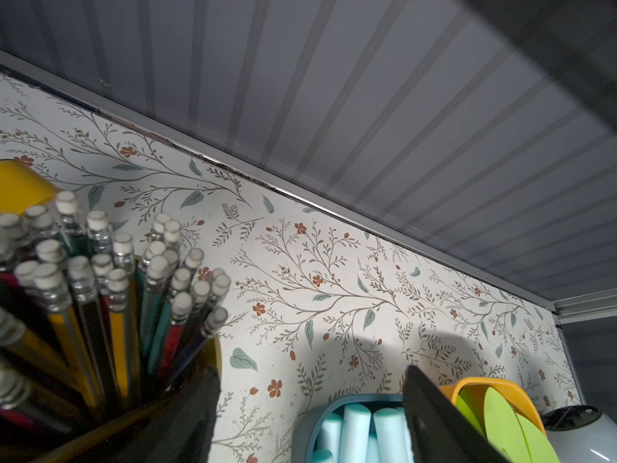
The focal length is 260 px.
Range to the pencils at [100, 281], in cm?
It's 10.9 cm away.
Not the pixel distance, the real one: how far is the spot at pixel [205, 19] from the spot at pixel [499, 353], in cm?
Straight line: 62.2 cm.
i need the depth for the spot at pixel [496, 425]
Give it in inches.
It's about 12.6 in away.
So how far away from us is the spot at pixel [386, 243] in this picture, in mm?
Estimated at 446 mm.
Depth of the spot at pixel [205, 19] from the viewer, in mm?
Its depth is about 269 mm.
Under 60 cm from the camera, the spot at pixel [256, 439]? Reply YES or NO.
YES.
